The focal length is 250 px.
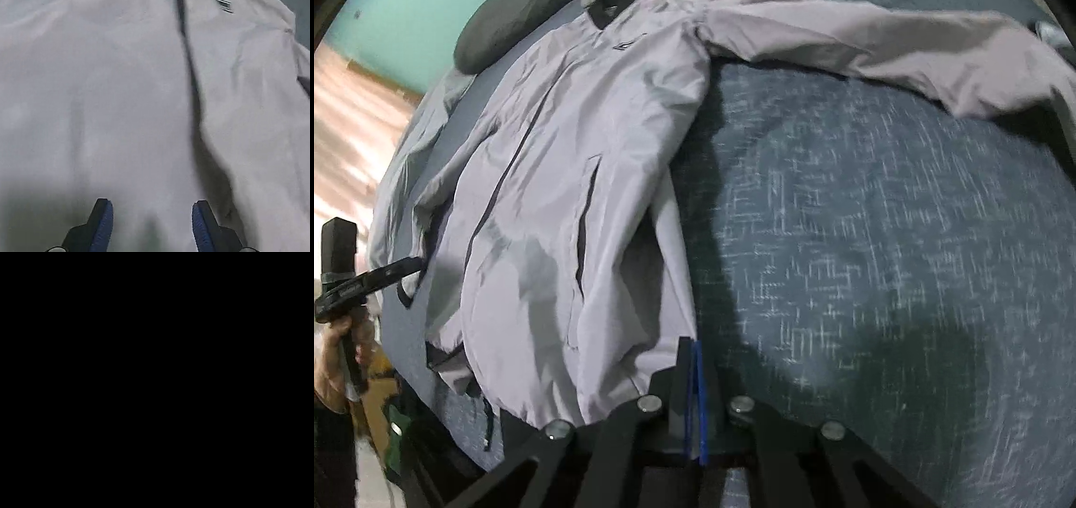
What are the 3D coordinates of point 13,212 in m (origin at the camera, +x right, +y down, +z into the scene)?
(-0.109, 0.065, 0.164)

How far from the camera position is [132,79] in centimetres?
25.1

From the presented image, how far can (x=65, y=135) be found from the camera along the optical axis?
0.654 feet

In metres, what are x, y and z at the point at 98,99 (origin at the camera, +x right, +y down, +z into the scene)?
(-0.052, -0.024, 0.227)

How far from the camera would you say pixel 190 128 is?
0.857 feet

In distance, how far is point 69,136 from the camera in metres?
0.201

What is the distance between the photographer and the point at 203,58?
11.95 inches

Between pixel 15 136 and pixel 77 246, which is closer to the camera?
pixel 77 246

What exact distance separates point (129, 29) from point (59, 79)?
0.354 ft

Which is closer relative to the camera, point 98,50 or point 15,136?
point 15,136

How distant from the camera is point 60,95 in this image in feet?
0.680

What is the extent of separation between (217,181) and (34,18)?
0.818 feet

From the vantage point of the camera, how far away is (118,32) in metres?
0.265

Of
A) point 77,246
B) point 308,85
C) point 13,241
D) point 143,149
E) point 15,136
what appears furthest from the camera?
point 308,85

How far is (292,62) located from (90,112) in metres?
0.373

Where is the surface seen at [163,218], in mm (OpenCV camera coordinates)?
(8, 82, 215)

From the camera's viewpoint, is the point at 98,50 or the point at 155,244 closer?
the point at 155,244

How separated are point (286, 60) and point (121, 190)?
0.363 m

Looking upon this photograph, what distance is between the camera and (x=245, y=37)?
1.197 feet

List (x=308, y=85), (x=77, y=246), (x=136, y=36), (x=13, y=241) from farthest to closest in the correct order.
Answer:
(x=308, y=85) > (x=136, y=36) > (x=13, y=241) > (x=77, y=246)

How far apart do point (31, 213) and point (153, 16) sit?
257mm

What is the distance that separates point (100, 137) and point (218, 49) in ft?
0.668

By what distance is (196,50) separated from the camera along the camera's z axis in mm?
305
